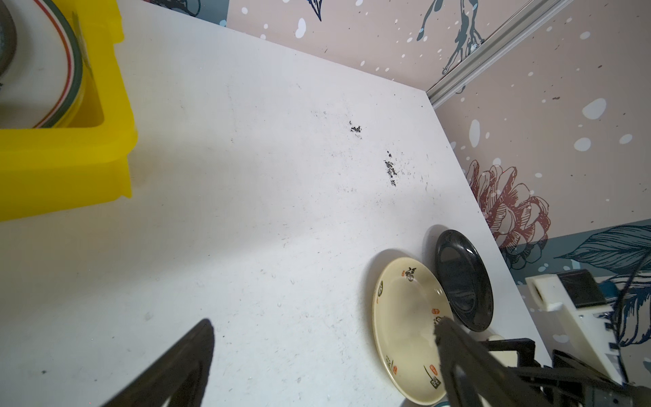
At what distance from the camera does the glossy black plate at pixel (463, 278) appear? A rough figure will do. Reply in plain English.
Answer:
Close to 0.40 metres.
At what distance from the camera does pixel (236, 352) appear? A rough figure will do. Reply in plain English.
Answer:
Approximately 0.19 metres.
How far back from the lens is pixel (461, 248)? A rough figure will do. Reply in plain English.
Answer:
0.41 metres or so.
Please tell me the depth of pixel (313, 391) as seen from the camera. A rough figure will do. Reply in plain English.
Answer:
The camera is 0.21 metres from pixel (313, 391).
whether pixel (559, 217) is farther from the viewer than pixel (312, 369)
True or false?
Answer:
true
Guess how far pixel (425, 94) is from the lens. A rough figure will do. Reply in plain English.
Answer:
Somewhere near 0.62 metres.
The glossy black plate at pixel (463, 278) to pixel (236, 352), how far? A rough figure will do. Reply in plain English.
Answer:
It's about 0.37 metres.
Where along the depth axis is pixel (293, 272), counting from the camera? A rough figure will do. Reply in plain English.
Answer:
It's about 0.24 metres away.
